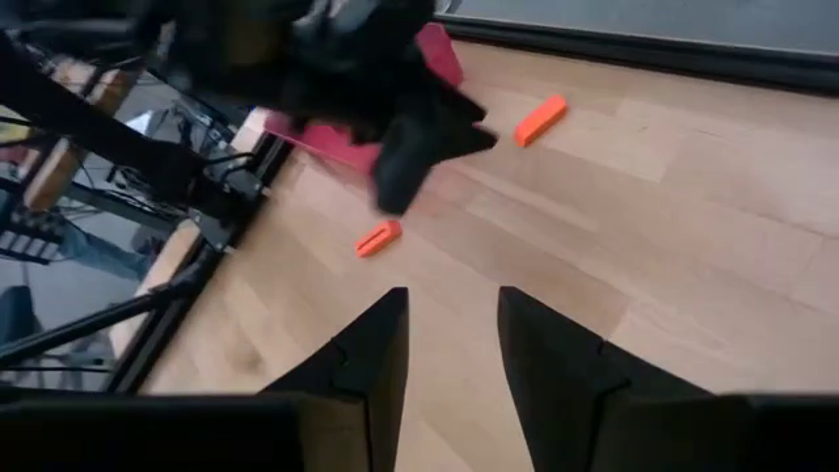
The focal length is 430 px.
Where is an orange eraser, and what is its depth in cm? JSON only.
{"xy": [546, 116], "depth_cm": 42.1}
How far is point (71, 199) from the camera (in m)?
1.618
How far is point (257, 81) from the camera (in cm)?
24.7
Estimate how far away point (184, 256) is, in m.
0.696
